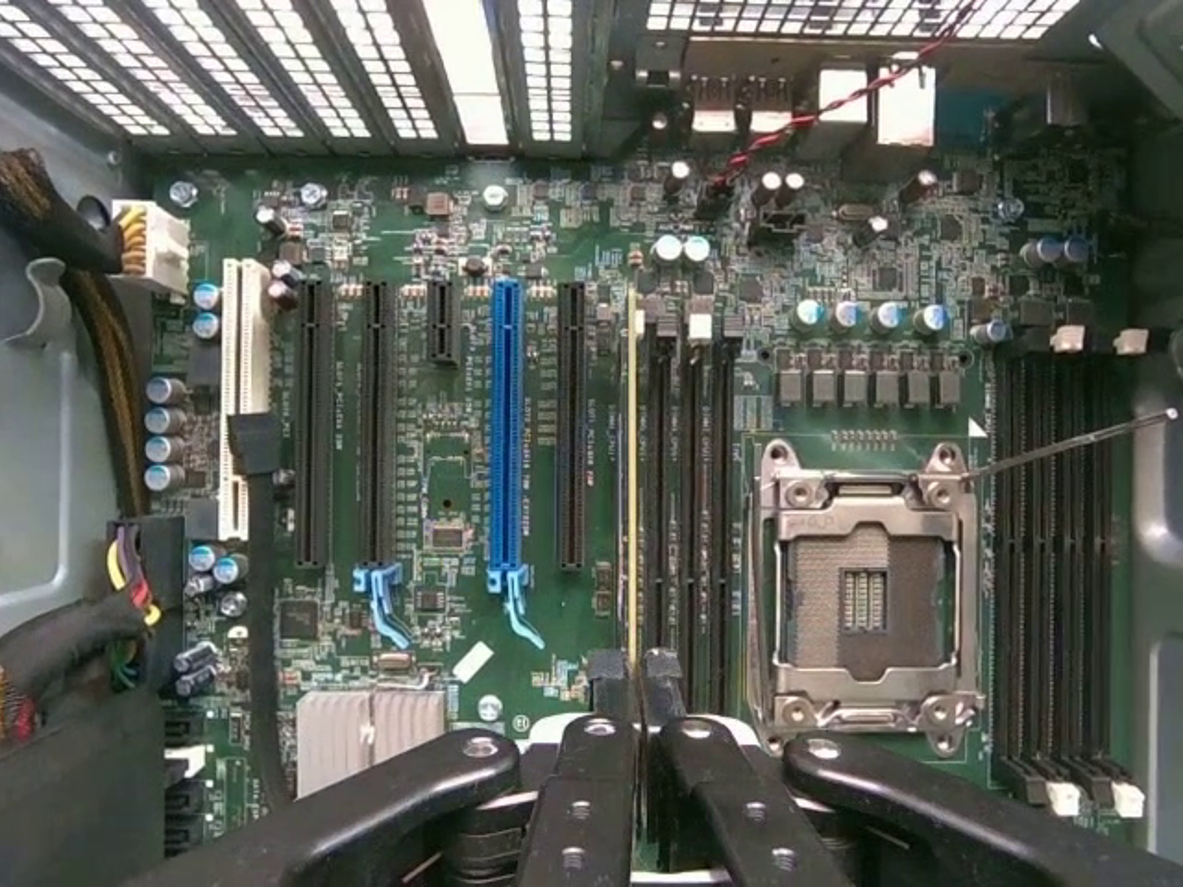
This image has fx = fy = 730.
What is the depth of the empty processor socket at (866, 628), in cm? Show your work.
True size ≈ 8.3 cm
Endpoints: (865, 729), (868, 473)
Size in the image = sqrt((868 - 865)^2 + (729 - 473)^2) = 256 px
Depth = focal length * true size / size in the image = 730 * 8.3 / 256 = 23.7 cm
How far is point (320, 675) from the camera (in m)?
0.234
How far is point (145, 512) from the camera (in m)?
0.231
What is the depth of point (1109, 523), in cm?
23.8
